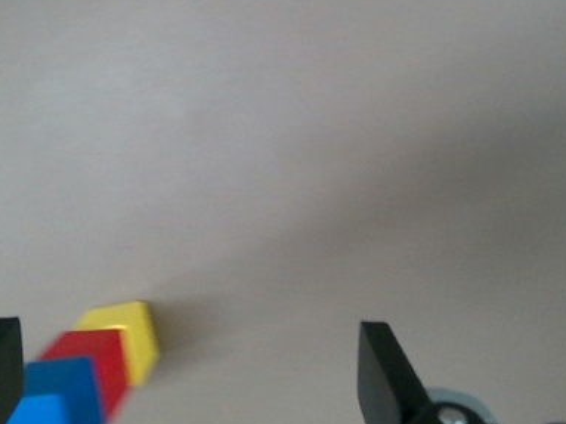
Query: To aim straight at the blue block at (48, 415), how far up or down in the tool frame should the gripper travel?
(A) 127 mm down
(B) 127 mm up
Result: A
Query: fingertips to the blue block at (48, 415), forward component along the tool axis only?
(A) 155 mm
(B) 90 mm
Result: A
Query: How far should the hand move laterally to line up with the blue block at (48, 415)?
(A) 96 mm to the right
(B) 96 mm to the left
Result: B
